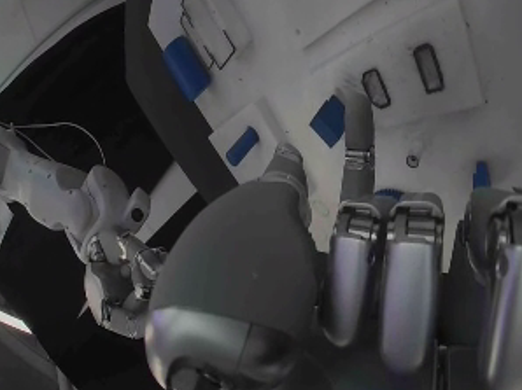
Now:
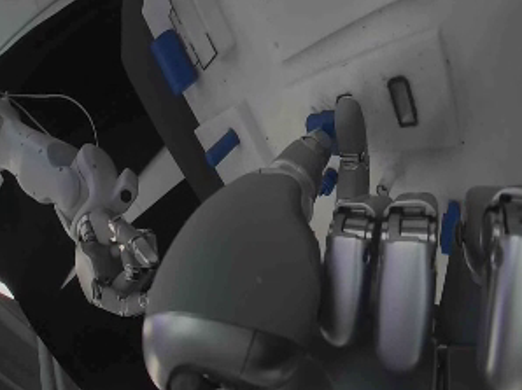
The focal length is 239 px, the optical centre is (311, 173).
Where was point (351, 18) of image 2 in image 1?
out of view
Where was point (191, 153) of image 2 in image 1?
[206, 160]
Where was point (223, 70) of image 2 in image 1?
[238, 69]
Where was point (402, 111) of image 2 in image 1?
[428, 77]
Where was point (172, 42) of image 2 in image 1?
[183, 49]
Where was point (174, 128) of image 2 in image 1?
[187, 137]
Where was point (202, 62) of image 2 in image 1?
[218, 61]
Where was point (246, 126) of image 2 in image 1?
[265, 122]
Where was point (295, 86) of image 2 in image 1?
[318, 70]
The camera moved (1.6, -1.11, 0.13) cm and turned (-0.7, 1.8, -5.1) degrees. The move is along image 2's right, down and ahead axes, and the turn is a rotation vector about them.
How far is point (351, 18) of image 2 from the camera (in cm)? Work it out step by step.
Match in image 1: out of view, so can't triangulate
Depth by eye ≈ 10.6 cm
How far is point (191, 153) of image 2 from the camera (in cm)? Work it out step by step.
Match in image 1: (206, 160)
Lens distortion: too large to triangulate
Depth by eye ≈ 44.4 cm
